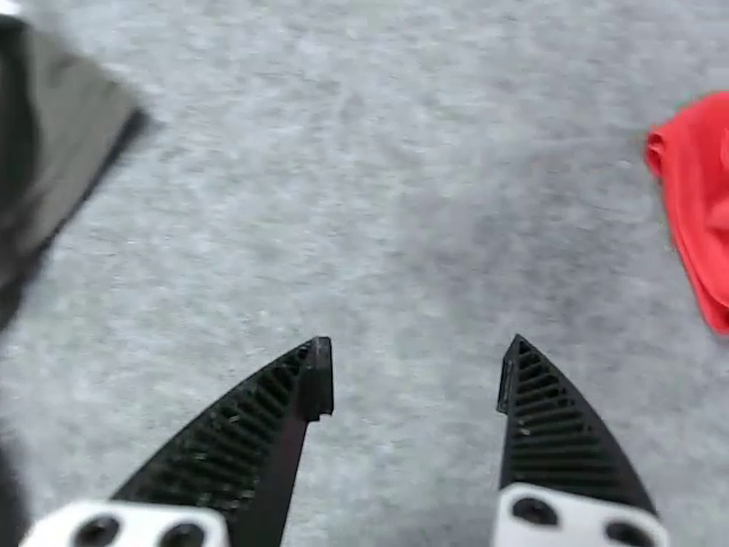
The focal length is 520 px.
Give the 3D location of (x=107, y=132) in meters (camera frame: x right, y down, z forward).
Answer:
(-0.102, -0.056, 0.218)

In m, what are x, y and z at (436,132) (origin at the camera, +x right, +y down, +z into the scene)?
(0.038, -0.060, 0.230)

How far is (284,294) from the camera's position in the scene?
222mm

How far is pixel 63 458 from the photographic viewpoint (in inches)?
8.36

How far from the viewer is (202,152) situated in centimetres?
22.6

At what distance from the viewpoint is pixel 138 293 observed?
220 millimetres

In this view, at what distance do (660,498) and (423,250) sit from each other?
0.478 ft

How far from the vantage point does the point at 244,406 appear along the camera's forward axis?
105mm

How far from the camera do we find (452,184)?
0.23 m

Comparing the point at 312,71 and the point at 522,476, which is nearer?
the point at 522,476

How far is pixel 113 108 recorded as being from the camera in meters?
0.22

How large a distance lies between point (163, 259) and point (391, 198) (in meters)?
0.10

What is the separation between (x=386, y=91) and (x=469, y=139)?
4.3 cm

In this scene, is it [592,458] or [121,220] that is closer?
[592,458]

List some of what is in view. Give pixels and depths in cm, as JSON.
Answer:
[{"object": "dark olive shirt", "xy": [56, 136], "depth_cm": 21.6}]

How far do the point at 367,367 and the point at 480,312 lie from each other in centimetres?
5.4

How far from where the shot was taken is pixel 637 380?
22.4cm
